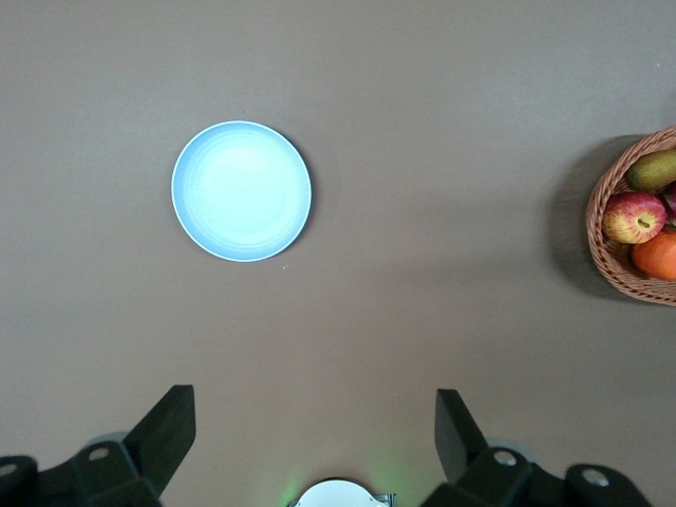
distance from camera to point (126,89) (cm)? Return JSON.

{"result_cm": 57.0}

Looking at this photo, what's the depth of the apple @ (634,217) (cm)? Return JSON.

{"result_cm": 54.0}

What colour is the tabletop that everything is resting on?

The tabletop is grey.

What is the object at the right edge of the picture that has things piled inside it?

A wicker basket of fruit

What's the camera's distance to the blue plate @ (242,190) (cm)? Return JSON.

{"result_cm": 59.7}

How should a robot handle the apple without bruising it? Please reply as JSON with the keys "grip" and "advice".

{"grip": "gentle", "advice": "Close the fingers softly around its sides, lift it straight up and set it down without dropping it."}

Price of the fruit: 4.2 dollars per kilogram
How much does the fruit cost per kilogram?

4.2 dollars

